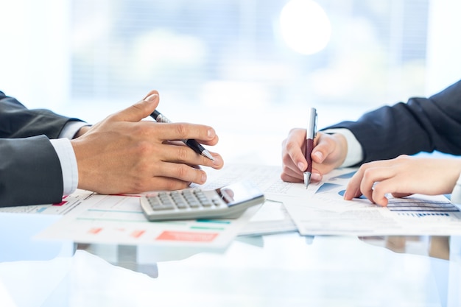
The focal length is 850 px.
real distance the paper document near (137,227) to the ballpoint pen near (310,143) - 41.9 cm.
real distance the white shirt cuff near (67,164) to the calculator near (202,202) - 21.3 cm.
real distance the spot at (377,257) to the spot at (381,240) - 3.9 cm.
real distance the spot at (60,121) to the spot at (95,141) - 26.2 cm.
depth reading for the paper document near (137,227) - 100.3 cm.
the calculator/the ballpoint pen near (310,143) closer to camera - The calculator.
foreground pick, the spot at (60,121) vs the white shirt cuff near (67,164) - The white shirt cuff near (67,164).
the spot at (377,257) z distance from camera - 96.8 cm.
